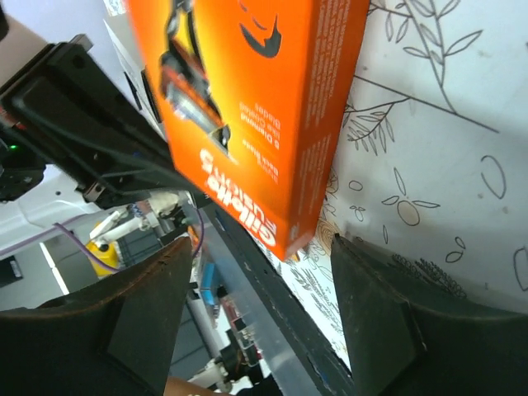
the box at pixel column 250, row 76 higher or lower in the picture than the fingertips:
higher
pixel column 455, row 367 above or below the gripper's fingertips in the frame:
below
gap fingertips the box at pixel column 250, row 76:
7.4 cm
